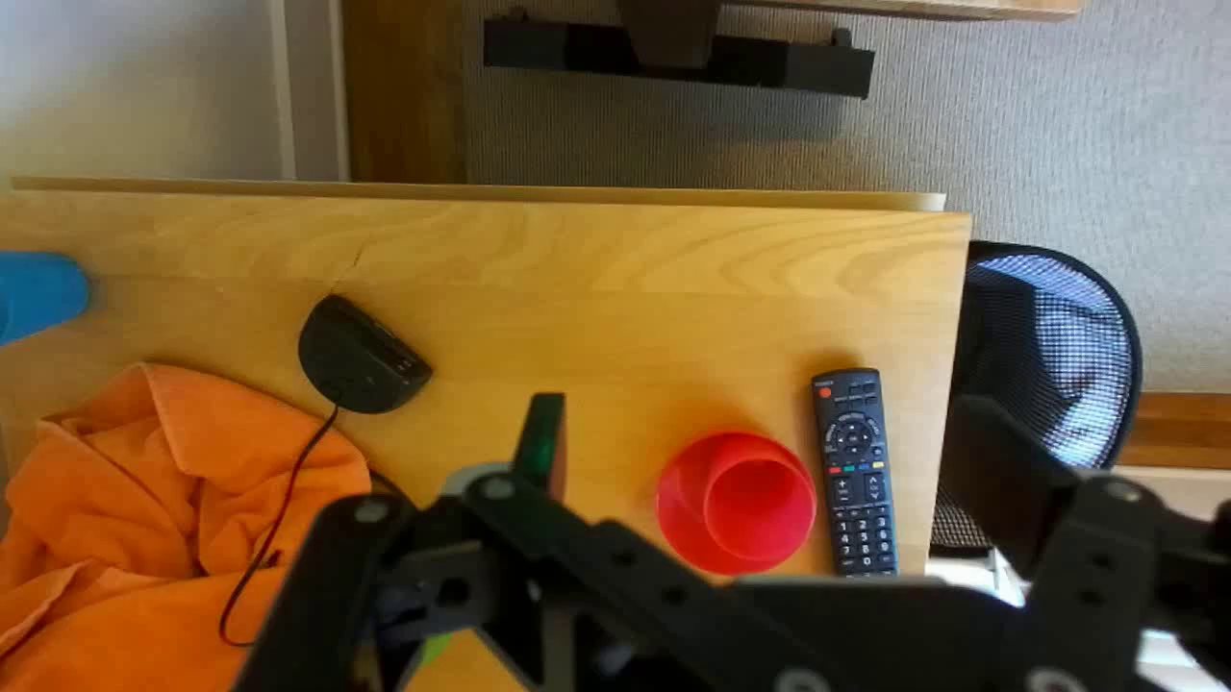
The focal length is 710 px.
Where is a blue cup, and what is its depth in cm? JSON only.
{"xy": [42, 291], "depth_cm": 53.9}
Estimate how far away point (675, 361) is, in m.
0.560
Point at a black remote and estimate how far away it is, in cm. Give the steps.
Position in the image: (857, 471)
Opposite edges: (824, 476), (889, 470)
Size in the image = √((889 − 824)² + (476 − 470)²) = 65 px
True size ≈ 4.8 cm
Depth = focal length × true size ÷ size in the image = 710 × 4.8 ÷ 65 = 52.4 cm
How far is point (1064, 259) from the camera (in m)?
0.844
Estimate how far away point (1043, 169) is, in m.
1.204
